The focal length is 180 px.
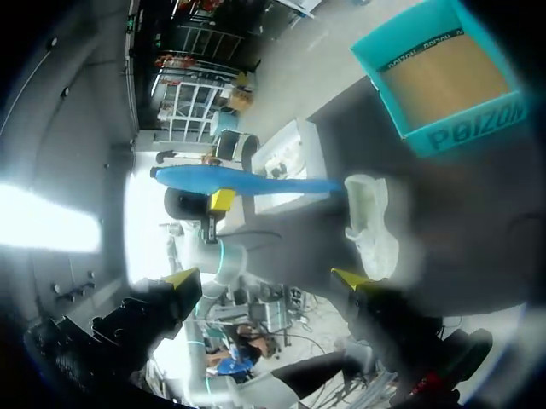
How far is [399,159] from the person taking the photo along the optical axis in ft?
1.18

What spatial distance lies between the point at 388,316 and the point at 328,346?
2024 millimetres

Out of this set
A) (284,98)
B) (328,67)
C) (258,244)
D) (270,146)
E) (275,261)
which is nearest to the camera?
(270,146)

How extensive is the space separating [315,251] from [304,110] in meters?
1.66

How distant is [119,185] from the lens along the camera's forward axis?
3473 millimetres

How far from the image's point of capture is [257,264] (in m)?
1.06

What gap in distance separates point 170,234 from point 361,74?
2.27m

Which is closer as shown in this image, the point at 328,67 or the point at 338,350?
the point at 338,350

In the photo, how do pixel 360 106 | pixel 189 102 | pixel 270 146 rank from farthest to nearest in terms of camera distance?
pixel 189 102
pixel 270 146
pixel 360 106

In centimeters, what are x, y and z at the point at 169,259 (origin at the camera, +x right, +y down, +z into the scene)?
(-89.5, 49.3, 142.2)

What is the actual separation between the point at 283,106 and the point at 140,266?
4.60 metres

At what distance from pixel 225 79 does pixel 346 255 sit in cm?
352.0

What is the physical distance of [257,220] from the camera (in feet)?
3.47

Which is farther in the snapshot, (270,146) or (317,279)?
(270,146)

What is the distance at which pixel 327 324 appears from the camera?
4.725 ft

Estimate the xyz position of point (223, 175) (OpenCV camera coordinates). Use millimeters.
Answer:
(-46, -31, 180)

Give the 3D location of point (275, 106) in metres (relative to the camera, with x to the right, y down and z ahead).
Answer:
(0.119, -1.370, 2.236)

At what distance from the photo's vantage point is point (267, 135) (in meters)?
2.43

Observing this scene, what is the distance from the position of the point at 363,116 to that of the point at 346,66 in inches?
53.03

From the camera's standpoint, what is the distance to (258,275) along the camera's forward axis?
3.432 ft

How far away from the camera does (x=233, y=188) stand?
0.686ft

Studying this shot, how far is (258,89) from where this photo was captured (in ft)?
8.95

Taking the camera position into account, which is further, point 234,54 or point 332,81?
point 234,54
